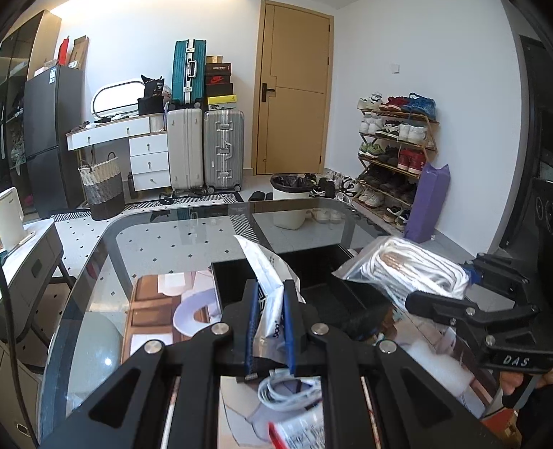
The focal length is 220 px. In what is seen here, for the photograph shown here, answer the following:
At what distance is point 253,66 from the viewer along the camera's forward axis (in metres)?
1.828

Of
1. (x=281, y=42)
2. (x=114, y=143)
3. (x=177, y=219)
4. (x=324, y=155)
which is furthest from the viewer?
(x=324, y=155)

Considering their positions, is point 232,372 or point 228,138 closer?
point 232,372

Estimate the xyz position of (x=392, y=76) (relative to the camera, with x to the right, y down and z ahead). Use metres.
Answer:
(1.007, -1.285, 1.393)

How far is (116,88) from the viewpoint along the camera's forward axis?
1.372 meters

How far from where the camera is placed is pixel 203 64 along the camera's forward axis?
4.544 ft

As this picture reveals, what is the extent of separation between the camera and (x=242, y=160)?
5.964ft

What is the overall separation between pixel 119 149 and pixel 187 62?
37.88 inches

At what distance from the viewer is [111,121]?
1286mm

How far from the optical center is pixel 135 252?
357mm

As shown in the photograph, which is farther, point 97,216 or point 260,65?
point 260,65

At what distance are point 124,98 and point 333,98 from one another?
88.25 inches

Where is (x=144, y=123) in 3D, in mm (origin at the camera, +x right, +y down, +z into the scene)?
(-1042, -813, 1398)

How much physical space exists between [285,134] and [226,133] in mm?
875

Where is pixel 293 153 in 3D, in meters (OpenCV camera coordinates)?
(0.199, -0.825, 2.455)

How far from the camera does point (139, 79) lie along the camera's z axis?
142.3 centimetres

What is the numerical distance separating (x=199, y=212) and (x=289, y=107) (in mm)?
2087

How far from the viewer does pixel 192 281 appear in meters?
0.305

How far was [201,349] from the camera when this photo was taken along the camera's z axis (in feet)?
0.211

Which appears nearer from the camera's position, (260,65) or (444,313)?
(444,313)

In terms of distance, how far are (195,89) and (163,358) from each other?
1902 mm

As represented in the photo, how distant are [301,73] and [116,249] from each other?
8.054ft

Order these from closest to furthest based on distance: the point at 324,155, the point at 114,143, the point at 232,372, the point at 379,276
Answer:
the point at 232,372, the point at 379,276, the point at 114,143, the point at 324,155
